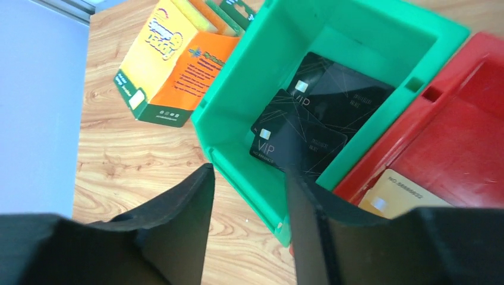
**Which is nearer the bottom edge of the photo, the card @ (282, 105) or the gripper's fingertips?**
The gripper's fingertips are closer to the bottom edge than the card @ (282, 105).

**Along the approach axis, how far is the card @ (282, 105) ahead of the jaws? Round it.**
Around 0.10 metres to go.

